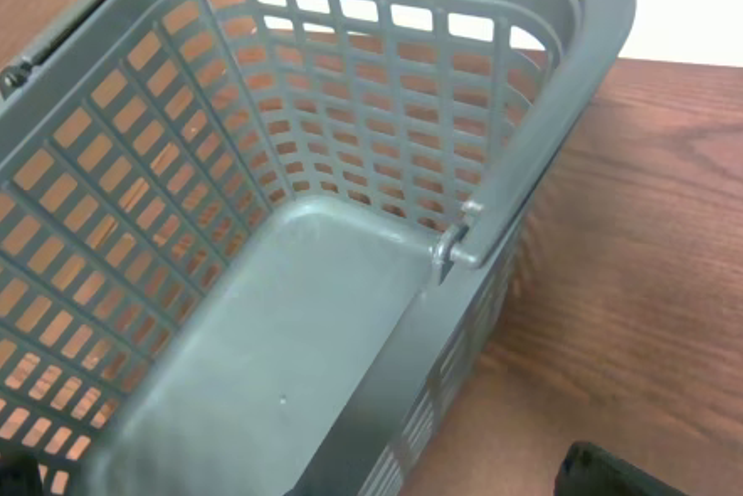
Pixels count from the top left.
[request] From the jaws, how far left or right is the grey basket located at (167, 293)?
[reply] Left: 11.1 cm.
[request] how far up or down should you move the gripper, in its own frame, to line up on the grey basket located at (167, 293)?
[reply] Down: 14.3 cm.
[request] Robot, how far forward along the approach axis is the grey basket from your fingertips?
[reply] 34.1 cm.
